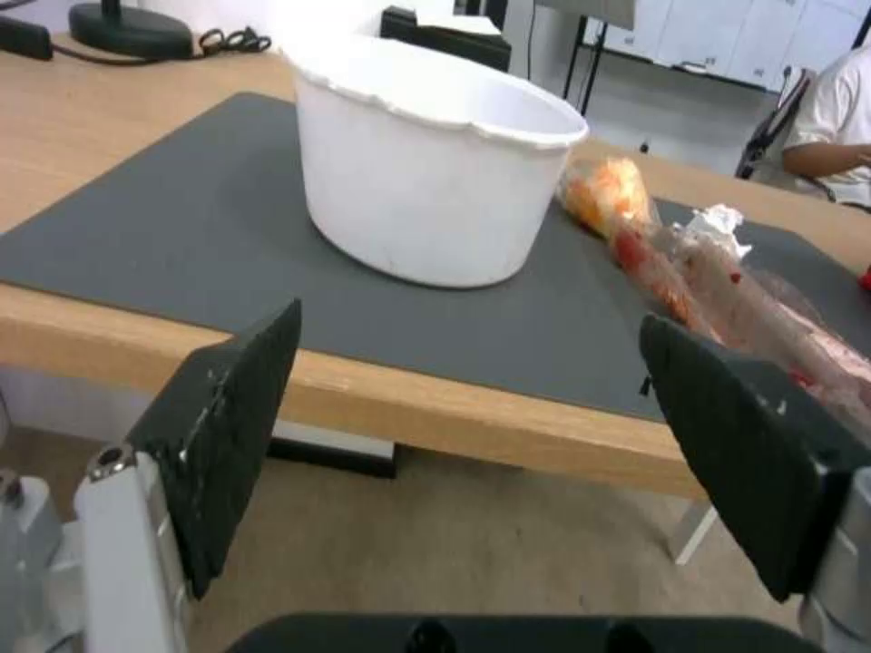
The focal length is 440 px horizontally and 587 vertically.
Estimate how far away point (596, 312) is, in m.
0.34
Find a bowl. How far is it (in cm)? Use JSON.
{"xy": [426, 182], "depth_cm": 27.5}
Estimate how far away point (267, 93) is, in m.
0.58
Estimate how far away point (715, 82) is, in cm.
274.4
